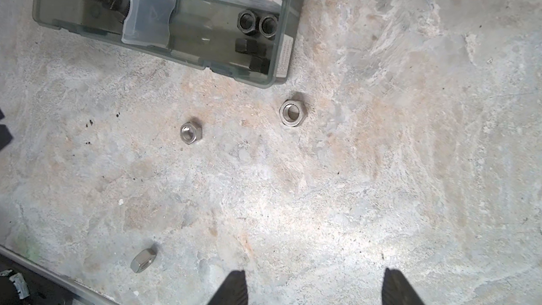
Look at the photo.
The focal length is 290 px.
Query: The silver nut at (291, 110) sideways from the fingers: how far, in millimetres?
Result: left by 19 millimetres
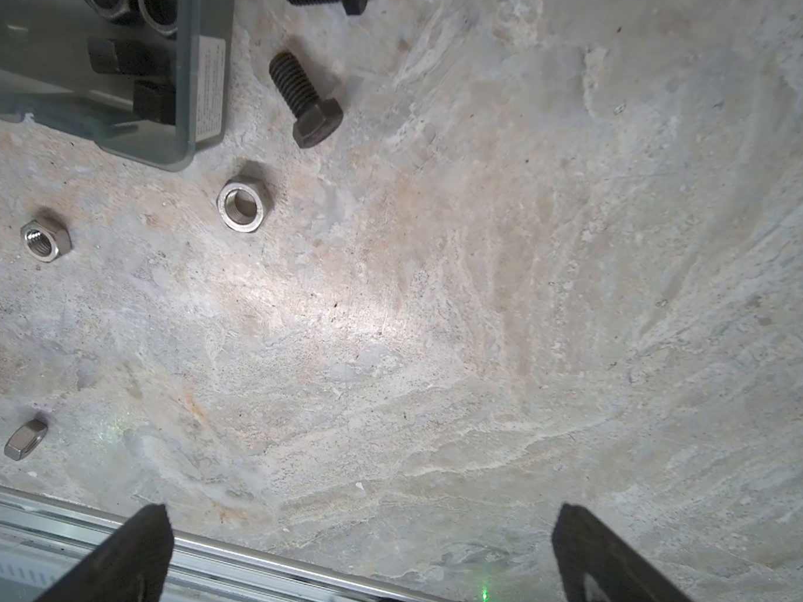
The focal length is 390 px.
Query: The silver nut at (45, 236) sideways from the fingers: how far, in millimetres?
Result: left by 171 millimetres
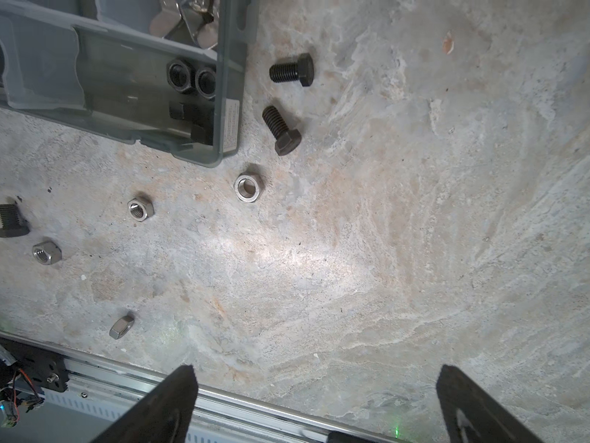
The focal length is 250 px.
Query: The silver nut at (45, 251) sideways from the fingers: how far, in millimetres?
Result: left by 311 millimetres
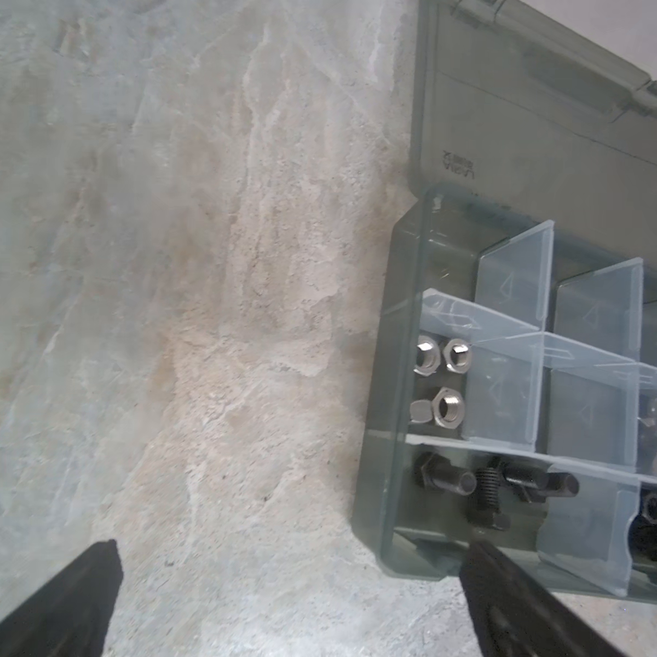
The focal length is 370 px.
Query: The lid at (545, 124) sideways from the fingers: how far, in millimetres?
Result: right by 215 millimetres
